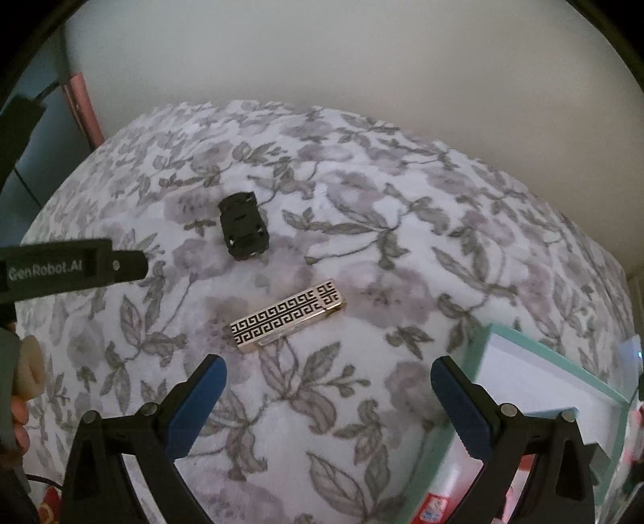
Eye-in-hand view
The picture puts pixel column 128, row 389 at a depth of fourteen centimetres.
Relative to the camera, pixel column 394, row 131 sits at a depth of thirty-one centimetres.
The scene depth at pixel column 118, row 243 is twenty-one centimetres.
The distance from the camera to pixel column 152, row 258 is twenty centimetres.
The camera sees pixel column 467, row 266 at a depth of twenty centimetres.
